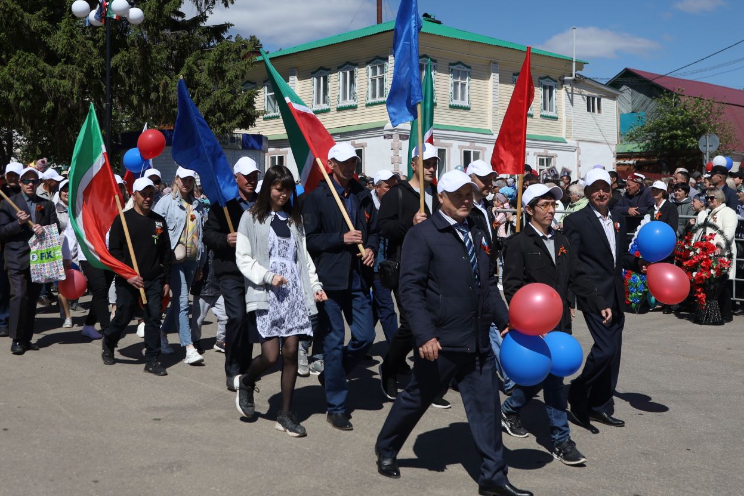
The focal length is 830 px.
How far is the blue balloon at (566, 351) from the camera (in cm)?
546.9
